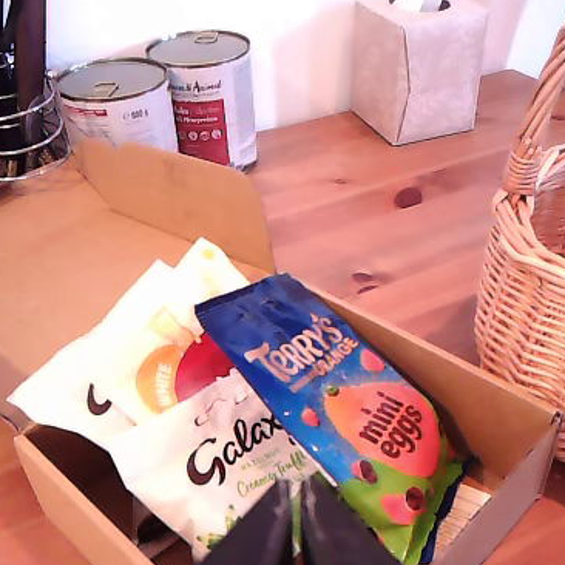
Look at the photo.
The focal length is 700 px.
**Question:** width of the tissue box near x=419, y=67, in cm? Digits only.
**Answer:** 14.8

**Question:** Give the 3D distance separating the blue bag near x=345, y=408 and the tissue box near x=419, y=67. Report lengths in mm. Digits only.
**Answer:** 483

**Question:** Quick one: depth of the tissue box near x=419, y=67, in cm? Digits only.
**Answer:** 70.7

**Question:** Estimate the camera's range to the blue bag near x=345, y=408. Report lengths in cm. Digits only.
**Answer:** 35.7

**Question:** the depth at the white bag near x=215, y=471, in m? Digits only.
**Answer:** 0.343

